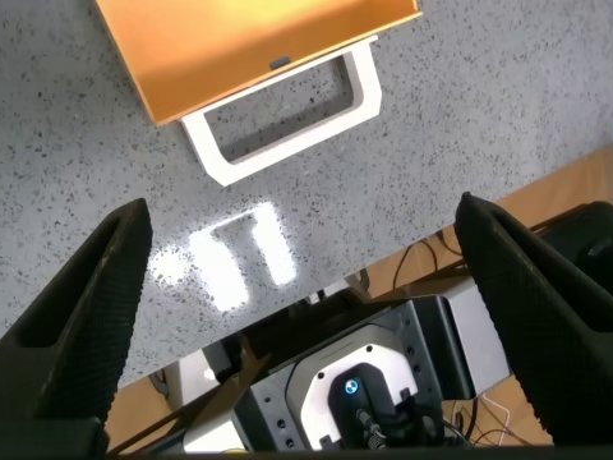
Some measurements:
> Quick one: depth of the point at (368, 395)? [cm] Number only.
46.2
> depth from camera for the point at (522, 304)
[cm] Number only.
9.2
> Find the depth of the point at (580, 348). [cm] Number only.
7.5
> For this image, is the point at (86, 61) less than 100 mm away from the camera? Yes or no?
No
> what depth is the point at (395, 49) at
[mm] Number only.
351
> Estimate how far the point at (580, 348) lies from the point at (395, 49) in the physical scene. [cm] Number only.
32.6
